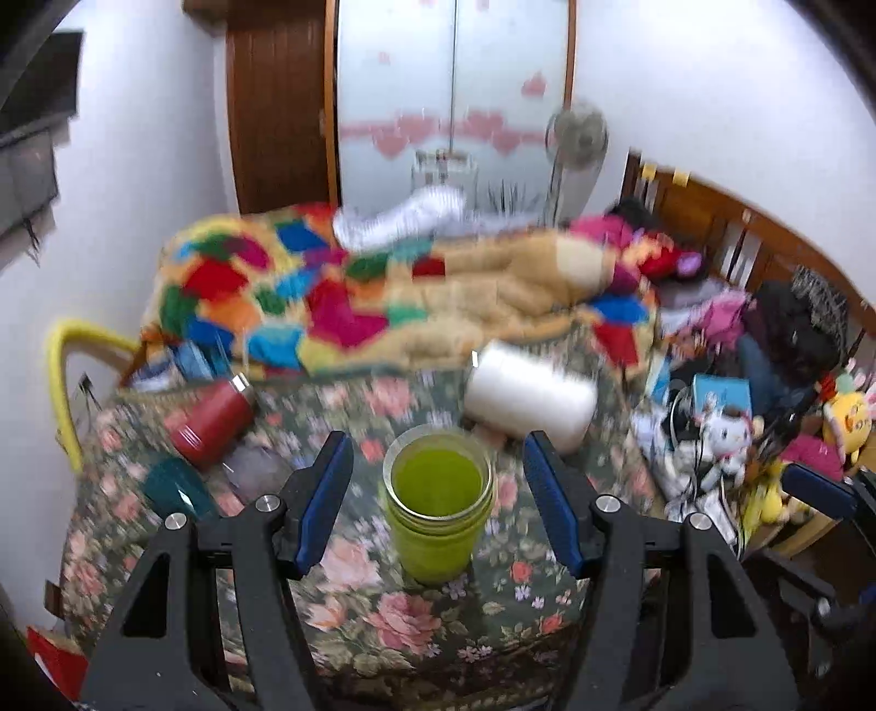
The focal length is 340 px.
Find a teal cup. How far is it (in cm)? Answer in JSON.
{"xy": [176, 490], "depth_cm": 23.5}
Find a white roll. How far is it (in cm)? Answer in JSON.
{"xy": [529, 397], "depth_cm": 32.7}
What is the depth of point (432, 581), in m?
0.246
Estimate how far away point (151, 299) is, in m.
0.650
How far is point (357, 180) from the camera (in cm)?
190.5
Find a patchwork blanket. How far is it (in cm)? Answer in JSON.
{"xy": [340, 290], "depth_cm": 71.6}
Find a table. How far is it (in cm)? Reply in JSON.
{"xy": [351, 569], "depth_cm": 25.8}
